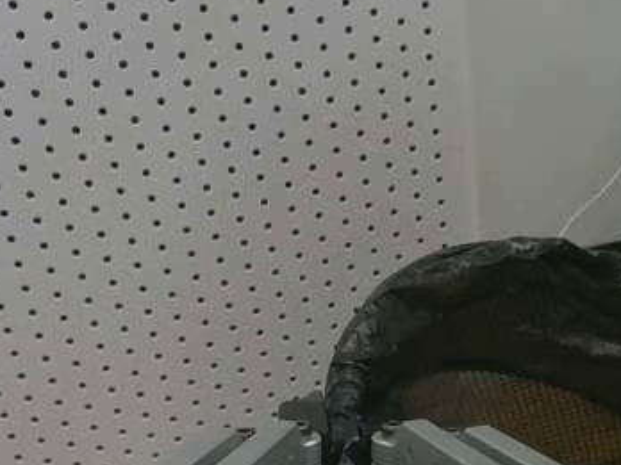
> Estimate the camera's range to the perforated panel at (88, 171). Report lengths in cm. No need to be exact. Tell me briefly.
41 cm or so.
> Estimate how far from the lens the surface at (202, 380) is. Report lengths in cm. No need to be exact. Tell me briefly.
46 cm or so.
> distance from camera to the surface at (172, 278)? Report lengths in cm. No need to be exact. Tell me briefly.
About 44 cm.
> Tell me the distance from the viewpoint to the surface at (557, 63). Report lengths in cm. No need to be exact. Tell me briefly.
The depth is 105 cm.
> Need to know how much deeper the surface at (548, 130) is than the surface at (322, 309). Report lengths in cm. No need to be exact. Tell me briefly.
The surface at (548, 130) is farther by 61 cm.
